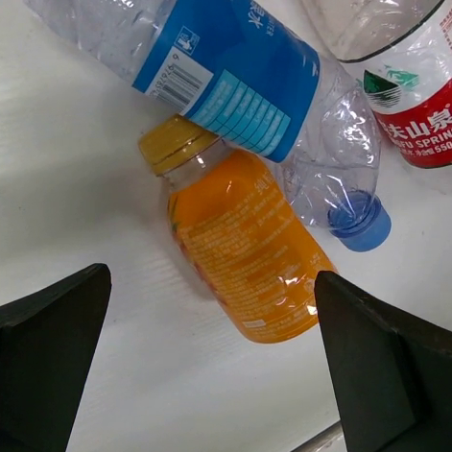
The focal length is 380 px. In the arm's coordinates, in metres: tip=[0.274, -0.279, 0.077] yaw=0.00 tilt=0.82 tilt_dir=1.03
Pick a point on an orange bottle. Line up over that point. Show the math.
Orange bottle: at (240, 244)
Where the gripper would land: (180, 257)
Gap right in the image ≈ 0.019 m
Gap up in the image ≈ 0.009 m
Image right, in the arm's axes = (cos(yaw), sin(yaw)) = (cos(0.00), sin(0.00)) = (1.000, 0.000)
Image up, in the arm's axes = (-sin(yaw), cos(yaw)) = (0.000, 1.000)
Move = gap right · image right + gap up · image up = 0.019 · (1.000, 0.000) + 0.009 · (0.000, 1.000) = (0.019, 0.009) m
New position = tip + move = (0.274, -0.279) + (0.019, 0.009) = (0.293, -0.270) m
Distance to move = √(0.019² + 0.009²) = 0.021 m
Lined up before the move (within 0.02 m)? 0.021 ≥ 0.02, so no
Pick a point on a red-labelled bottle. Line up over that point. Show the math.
Red-labelled bottle: at (423, 91)
Where the gripper would land: (180, 257)
Gap right in the image ≈ 0.128 m
Gap up in the image ≈ 0.081 m
Image right, in the arm's axes = (cos(yaw), sin(yaw)) = (cos(0.00), sin(0.00)) = (1.000, 0.000)
Image up, in the arm's axes = (-sin(yaw), cos(yaw)) = (0.000, 1.000)
Move = gap right · image right + gap up · image up = 0.128 · (1.000, 0.000) + 0.081 · (0.000, 1.000) = (0.128, 0.081) m
New position = tip + move = (0.274, -0.279) + (0.128, 0.081) = (0.402, -0.198) m
Distance to move = √(0.128² + 0.081²) = 0.151 m
Lined up before the move (within 0.02 m)? 0.151 ≥ 0.02, so no
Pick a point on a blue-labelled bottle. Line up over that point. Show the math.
Blue-labelled bottle: at (226, 72)
Where the gripper would land: (180, 257)
Gap right in the image ≈ 0.004 m
Gap up in the image ≈ 0.076 m
Image right, in the arm's axes = (cos(yaw), sin(yaw)) = (cos(0.00), sin(0.00)) = (1.000, 0.000)
Image up, in the arm's axes = (-sin(yaw), cos(yaw)) = (0.000, 1.000)
Move = gap right · image right + gap up · image up = 0.004 · (1.000, 0.000) + 0.076 · (0.000, 1.000) = (0.004, 0.076) m
New position = tip + move = (0.274, -0.279) + (0.004, 0.076) = (0.278, -0.203) m
Distance to move = √(0.004² + 0.076²) = 0.076 m
Lined up before the move (within 0.02 m)? 0.076 ≥ 0.02, so no
